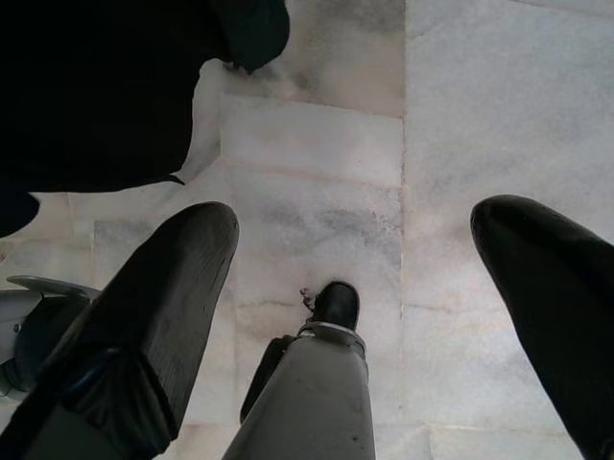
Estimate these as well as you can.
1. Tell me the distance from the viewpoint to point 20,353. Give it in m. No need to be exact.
0.30 m
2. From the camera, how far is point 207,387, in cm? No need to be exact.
65 cm
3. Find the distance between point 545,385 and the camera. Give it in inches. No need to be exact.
3 in
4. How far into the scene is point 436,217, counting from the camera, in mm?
604 mm
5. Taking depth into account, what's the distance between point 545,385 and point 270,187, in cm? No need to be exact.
57 cm
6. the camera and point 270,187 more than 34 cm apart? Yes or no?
yes
